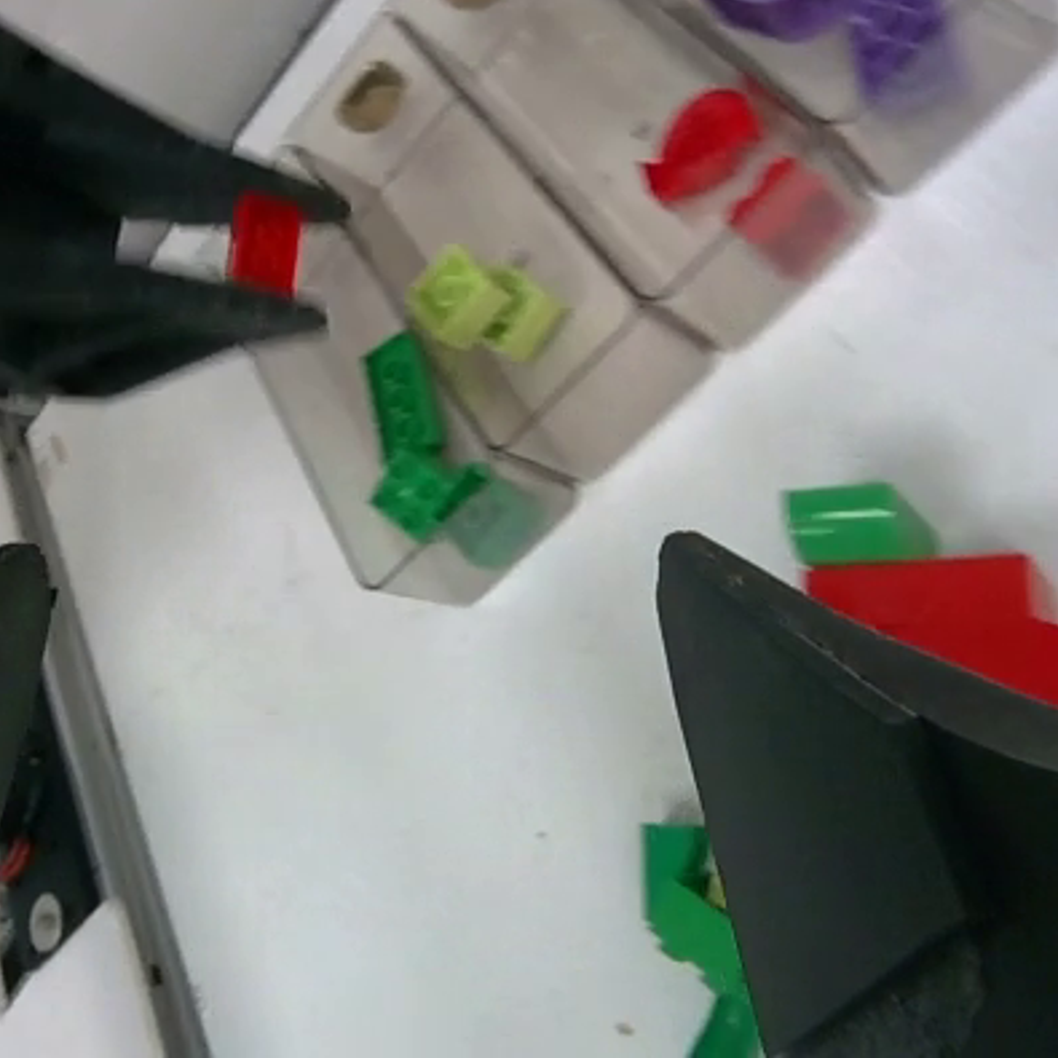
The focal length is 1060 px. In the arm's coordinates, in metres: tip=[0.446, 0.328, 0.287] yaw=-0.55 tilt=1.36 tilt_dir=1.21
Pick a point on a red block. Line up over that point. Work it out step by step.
Red block: pixel (266, 226)
Where the gripper would land: (905, 733)
Gap right in the picture ≈ -0.075 m
Gap up in the picture ≈ 0.115 m
Picture right, in the arm's axes = (cos(yaw), sin(yaw)) = (cos(-0.55), sin(-0.55)) = (0.853, -0.523)
Picture up, in the arm's axes = (-sin(yaw), cos(yaw)) = (0.523, 0.853)
Move = gap right × picture right + gap up × picture up = -0.075 × (0.853, -0.523) + 0.115 × (0.523, 0.853) = (-0.004, 0.137) m
Target = tip + move = (0.446, 0.328) + (-0.004, 0.137) = (0.442, 0.465) m
Distance to move = √((-0.004)² + 0.137²) = 0.137 m
Already lined up (within 0.02 m)? 0.137 ≥ 0.02, so no
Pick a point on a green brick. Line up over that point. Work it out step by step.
Green brick: pixel (839, 523)
Where the gripper would land: (905, 733)
Gap right in the picture ≈ 0.005 m, after correcting for the viewing angle (in raw pixels, the point is left of the landing spot)
Gap up in the picture ≈ 0.056 m
Picture right, in the arm's axes = (cos(yaw), sin(yaw)) = (cos(-0.55), sin(-0.55)) = (0.853, -0.523)
Picture up, in the arm's axes = (-sin(yaw), cos(yaw)) = (0.523, 0.853)
Move = gap right × picture right + gap up × picture up = 0.005 × (0.853, -0.523) + 0.056 × (0.523, 0.853) = (0.034, 0.045) m
Target = tip + move = (0.446, 0.328) + (0.034, 0.045) = (0.480, 0.373) m
Distance to move = √(0.034² + 0.045²) = 0.056 m
Already lined up (within 0.02 m)? 0.056 ≥ 0.02, so no
